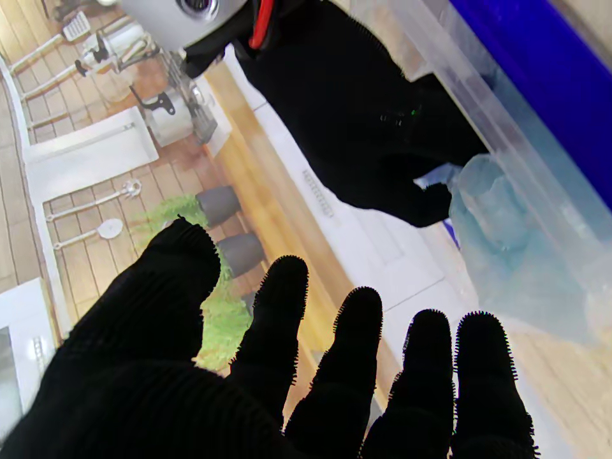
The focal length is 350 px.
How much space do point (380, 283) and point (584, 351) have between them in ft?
0.721

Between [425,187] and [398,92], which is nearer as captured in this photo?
[398,92]

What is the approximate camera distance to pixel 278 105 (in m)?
0.161

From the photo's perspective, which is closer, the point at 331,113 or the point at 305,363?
the point at 331,113

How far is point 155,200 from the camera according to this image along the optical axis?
48.9 cm

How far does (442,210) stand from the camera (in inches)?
8.20

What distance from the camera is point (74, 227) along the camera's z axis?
0.469m

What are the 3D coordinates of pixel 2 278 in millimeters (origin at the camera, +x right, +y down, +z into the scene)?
(-373, 61, 434)

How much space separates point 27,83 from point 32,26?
0.339ft

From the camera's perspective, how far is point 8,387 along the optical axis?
37.6cm

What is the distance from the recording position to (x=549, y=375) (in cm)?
31.5

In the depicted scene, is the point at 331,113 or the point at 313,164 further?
the point at 313,164

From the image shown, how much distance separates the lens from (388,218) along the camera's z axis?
45.6 centimetres

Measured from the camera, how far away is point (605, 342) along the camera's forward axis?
22.5 centimetres

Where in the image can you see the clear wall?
(555, 210)

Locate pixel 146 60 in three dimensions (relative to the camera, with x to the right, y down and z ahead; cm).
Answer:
(-25.4, -26.9, 57.1)

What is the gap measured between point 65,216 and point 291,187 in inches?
11.99

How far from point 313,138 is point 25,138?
578mm
